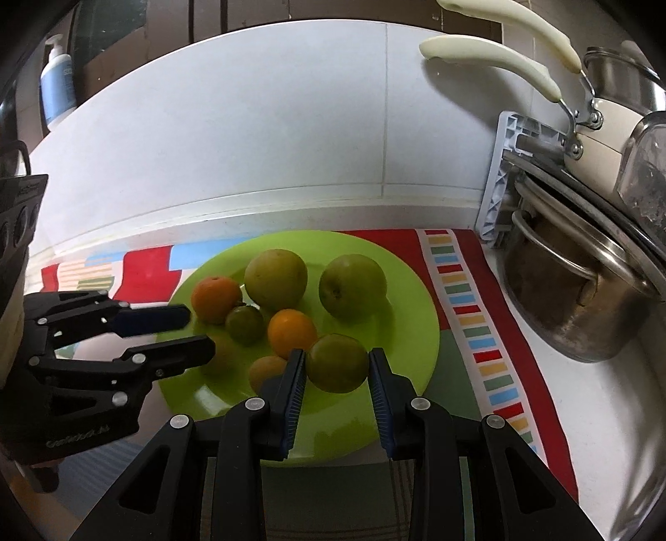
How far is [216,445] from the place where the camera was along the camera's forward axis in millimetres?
62

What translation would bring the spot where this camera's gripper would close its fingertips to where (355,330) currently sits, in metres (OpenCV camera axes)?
(0.013, -0.003, 0.059)

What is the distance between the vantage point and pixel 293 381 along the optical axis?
95 mm

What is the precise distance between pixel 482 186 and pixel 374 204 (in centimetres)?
14.4

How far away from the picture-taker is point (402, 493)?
10.5 centimetres

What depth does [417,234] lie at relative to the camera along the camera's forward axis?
0.261 meters

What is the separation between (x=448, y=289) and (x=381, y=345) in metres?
0.094

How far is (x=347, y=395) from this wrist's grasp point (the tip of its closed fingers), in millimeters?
35

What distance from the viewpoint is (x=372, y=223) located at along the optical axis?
0.895ft

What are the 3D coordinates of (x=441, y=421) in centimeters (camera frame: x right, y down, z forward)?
(3.2, 4.2, 6.7)

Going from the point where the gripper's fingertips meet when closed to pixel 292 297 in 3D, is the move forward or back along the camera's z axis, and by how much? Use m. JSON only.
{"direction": "forward", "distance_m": 0.055}

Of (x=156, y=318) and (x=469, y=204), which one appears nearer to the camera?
(x=156, y=318)

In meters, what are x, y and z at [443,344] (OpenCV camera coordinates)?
(0.082, 0.045, 0.181)

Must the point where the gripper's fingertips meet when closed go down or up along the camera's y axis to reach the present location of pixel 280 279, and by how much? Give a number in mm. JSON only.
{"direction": "up", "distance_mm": 41}

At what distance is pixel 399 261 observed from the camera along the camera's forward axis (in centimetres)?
22.3

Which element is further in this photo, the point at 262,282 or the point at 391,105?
the point at 391,105

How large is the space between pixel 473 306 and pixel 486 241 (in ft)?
0.341

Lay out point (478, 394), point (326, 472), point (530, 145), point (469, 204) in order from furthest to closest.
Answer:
point (469, 204) > point (530, 145) > point (478, 394) > point (326, 472)

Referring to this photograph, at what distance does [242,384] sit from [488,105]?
1.154 ft

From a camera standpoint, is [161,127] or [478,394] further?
[161,127]

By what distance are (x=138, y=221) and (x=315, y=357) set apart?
31.0 cm

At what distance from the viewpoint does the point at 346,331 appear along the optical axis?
0.619ft

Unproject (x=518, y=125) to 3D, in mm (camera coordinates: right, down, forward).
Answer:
(184, -162, 172)

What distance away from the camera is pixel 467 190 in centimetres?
26.7

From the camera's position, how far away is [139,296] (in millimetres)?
226

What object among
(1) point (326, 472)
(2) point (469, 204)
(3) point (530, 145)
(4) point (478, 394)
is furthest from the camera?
(2) point (469, 204)

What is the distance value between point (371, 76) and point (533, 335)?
11.11 inches
